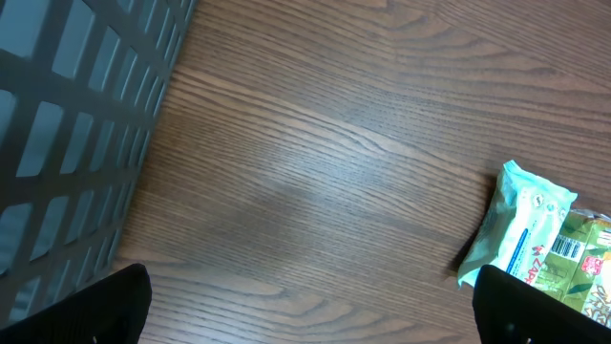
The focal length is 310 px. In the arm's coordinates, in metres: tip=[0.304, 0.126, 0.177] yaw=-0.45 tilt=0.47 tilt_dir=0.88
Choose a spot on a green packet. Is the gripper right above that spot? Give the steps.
Green packet: pixel (531, 202)
Where the gripper would land: (280, 209)
Offset right in the image ≈ 0.220 m
Offset up in the image ≈ 0.011 m
Image right, in the arm's axes = (cos(yaw), sin(yaw)) = (cos(-0.45), sin(-0.45)) = (0.900, -0.435)
Image up, in the arm's axes = (-sin(yaw), cos(yaw)) = (0.435, 0.900)
Move = offset right * image right + offset up * image up = 0.220 * (0.900, -0.435) + 0.011 * (0.435, 0.900) = (0.203, -0.086) m
Target = tip + move = (0.304, 0.126) + (0.203, -0.086) = (0.507, 0.040) m
Distance to move = sqrt(0.203^2 + (-0.086)^2) = 0.220 m
Lined up (within 0.02 m)? 0.220 >= 0.02, so no
